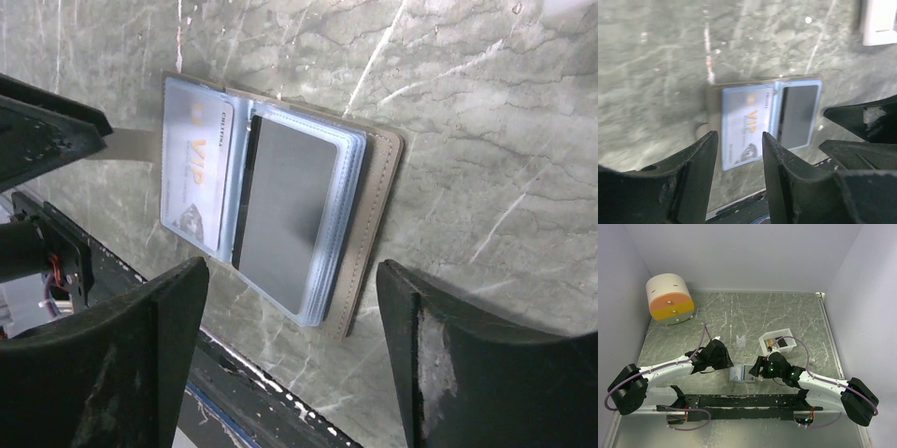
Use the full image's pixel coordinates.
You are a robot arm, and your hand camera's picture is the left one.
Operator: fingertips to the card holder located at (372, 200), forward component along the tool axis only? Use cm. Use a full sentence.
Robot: The approach-axis offset between the TCP and the card holder located at (372, 200) is 2.4 cm.
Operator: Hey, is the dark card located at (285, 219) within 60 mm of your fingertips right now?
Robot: yes
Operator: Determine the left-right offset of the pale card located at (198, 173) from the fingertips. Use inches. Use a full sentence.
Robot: The off-center distance of the pale card located at (198, 173) from the gripper centerline is 2.3 in left.
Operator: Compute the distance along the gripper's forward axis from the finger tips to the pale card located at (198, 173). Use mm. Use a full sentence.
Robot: Along the gripper's pointing direction, the pale card located at (198, 173) lies ahead of the fingertips by 72 mm.
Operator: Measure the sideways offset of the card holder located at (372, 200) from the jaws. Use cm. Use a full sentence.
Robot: The lateral shift required before the jaws line up with the card holder located at (372, 200) is 3.1 cm right.
